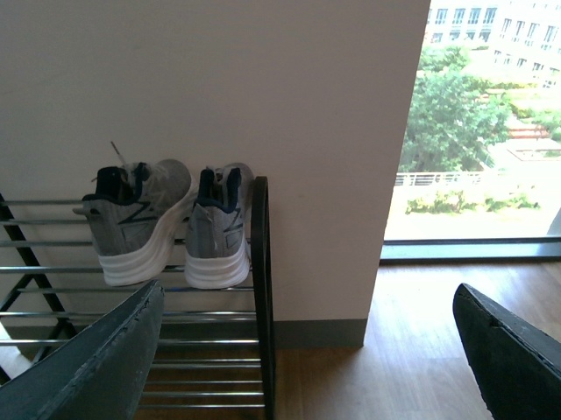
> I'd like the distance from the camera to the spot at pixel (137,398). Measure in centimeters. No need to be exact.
8 centimeters
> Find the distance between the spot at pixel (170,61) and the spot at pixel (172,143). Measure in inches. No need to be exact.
5 inches
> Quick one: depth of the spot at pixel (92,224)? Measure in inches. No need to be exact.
16 inches
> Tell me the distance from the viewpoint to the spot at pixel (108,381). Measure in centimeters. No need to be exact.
7 centimeters
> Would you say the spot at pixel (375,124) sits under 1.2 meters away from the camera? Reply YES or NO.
YES
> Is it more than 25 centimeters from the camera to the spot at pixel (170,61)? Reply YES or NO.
YES
